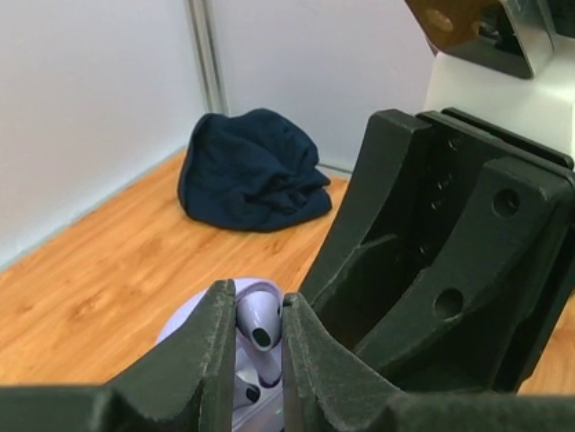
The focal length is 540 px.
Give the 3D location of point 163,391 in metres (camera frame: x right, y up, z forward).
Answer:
(-0.018, -0.025, 0.076)

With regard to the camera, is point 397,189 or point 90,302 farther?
point 90,302

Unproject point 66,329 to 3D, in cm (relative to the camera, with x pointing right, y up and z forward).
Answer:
(-23.6, -12.1, 56.0)

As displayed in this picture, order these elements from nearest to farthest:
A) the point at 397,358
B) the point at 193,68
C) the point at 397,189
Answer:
the point at 397,358 → the point at 397,189 → the point at 193,68

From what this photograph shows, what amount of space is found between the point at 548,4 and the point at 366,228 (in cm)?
8.3

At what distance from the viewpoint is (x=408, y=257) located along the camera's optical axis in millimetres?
201

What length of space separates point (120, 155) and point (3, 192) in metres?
0.19

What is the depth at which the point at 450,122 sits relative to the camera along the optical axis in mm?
181

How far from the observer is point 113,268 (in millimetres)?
640

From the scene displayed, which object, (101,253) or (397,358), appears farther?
(101,253)

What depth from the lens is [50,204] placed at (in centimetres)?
72.7

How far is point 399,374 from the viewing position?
16.7cm

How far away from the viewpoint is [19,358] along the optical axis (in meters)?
0.53

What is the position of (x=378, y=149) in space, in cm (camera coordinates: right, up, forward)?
(3.1, 2.2, 18.6)

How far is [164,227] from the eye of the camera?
0.70m

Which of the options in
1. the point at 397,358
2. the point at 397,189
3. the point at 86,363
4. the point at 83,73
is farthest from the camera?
the point at 83,73

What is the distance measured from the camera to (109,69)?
2.474ft

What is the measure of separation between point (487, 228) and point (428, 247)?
4.1cm

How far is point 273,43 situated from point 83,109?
0.971 ft

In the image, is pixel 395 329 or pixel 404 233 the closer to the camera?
pixel 395 329

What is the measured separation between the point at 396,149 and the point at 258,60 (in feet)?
2.34

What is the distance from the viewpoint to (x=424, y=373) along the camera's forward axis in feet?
0.59

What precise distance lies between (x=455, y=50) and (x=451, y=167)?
0.128 feet
